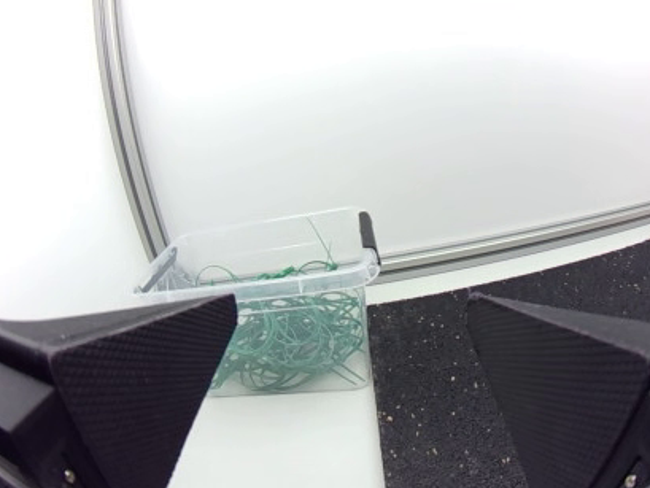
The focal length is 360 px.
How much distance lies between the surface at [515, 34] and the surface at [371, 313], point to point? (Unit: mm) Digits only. 532
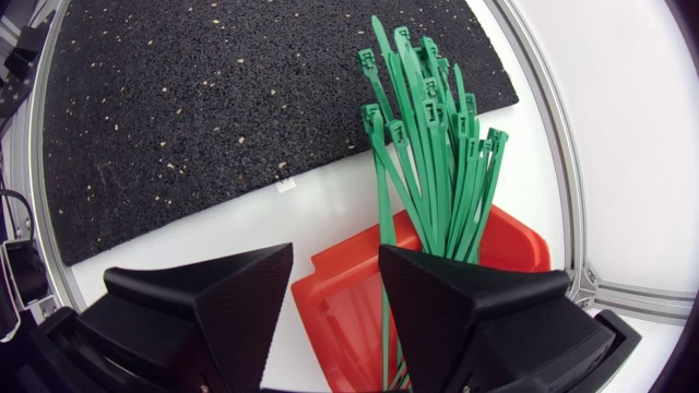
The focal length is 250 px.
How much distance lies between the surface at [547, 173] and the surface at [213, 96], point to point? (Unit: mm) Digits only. 440
